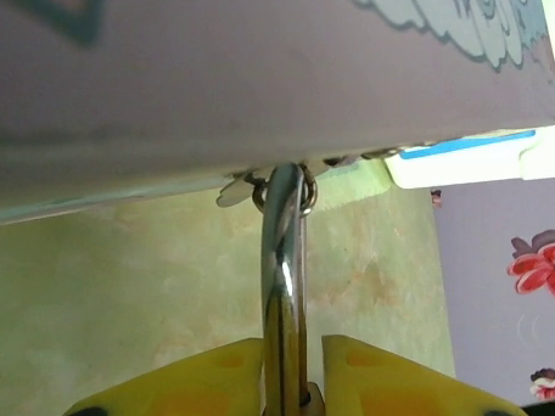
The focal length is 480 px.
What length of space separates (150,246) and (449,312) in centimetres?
57.1

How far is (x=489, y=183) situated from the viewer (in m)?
0.656

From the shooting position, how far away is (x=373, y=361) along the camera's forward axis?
7.8cm

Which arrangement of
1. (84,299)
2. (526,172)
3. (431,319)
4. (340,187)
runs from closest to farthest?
(84,299)
(340,187)
(526,172)
(431,319)

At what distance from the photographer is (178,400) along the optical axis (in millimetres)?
74

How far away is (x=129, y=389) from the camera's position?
7.1 centimetres

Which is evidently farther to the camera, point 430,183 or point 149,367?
point 430,183

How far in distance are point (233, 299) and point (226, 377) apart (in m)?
0.094

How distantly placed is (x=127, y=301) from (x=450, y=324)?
0.578 m

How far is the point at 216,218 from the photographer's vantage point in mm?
167

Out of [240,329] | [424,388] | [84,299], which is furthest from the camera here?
[240,329]

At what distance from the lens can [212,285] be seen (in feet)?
0.519

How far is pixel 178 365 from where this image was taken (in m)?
0.078

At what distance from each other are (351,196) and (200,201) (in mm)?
168

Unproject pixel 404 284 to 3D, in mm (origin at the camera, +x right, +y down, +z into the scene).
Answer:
(105, 62, 398)

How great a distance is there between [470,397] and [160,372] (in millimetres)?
46

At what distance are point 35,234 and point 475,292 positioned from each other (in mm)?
611

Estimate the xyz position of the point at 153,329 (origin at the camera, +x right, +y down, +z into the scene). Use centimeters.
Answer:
(-3.3, 3.2, 13.1)

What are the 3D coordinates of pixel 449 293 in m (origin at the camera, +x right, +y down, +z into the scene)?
(0.228, 0.113, 0.635)

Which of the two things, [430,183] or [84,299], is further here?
[430,183]

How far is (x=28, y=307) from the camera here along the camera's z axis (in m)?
0.100

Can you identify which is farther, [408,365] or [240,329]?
[240,329]

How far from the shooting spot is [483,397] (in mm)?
68
